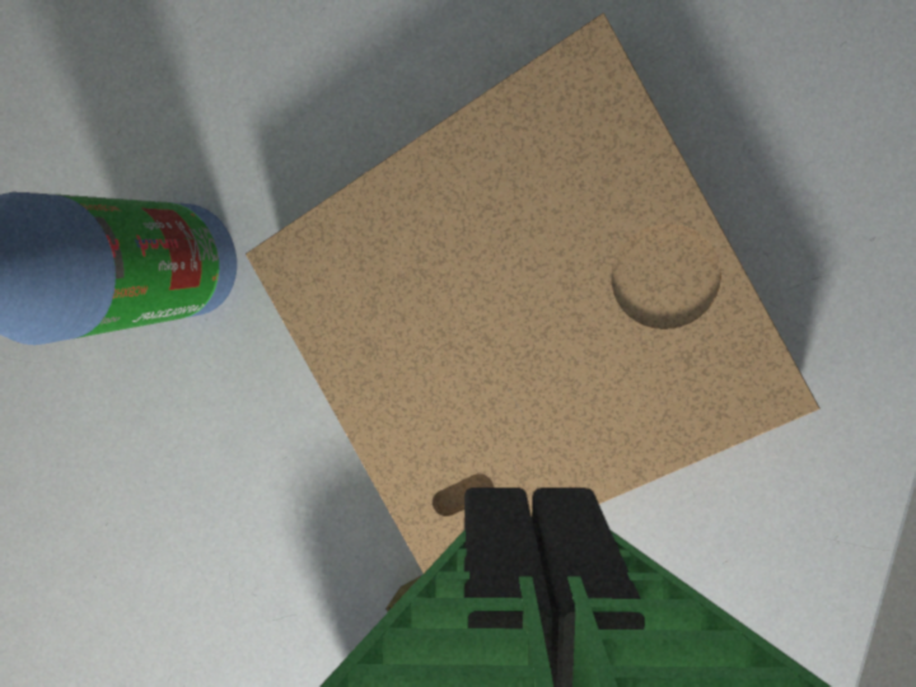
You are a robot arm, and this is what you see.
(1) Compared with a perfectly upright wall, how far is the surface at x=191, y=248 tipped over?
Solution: 0 deg
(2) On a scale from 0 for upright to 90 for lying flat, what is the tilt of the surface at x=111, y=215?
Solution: 0 deg
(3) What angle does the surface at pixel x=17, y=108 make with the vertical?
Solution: 90 deg
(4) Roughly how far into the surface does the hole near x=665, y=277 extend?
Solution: 0.3 centimeters
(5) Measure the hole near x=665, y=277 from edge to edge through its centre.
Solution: 3.9 centimeters
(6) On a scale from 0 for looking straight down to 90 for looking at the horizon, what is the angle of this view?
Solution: 17 deg
